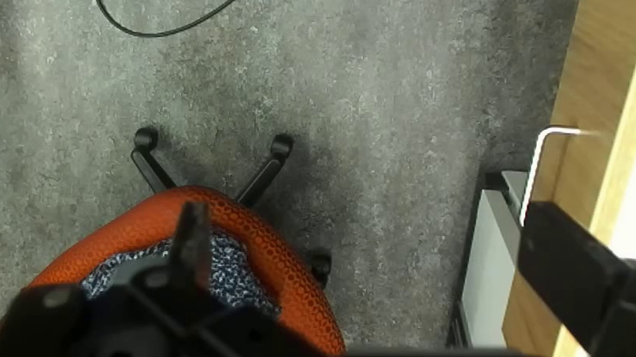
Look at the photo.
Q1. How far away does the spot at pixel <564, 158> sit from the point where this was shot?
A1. Approximately 1.8 feet.

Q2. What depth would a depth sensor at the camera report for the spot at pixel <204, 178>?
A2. Approximately 5.0 feet.

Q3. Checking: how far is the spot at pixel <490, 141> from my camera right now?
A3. Approximately 4.6 feet.

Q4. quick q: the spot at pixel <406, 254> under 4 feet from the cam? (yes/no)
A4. No.

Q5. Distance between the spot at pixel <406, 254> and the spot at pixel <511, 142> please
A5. Approximately 1.3 feet.

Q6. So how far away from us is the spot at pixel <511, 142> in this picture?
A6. Approximately 4.5 feet.

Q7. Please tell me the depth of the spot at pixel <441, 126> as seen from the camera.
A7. Approximately 4.5 feet.

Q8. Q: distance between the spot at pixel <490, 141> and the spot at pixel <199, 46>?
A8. Approximately 2.4 feet.

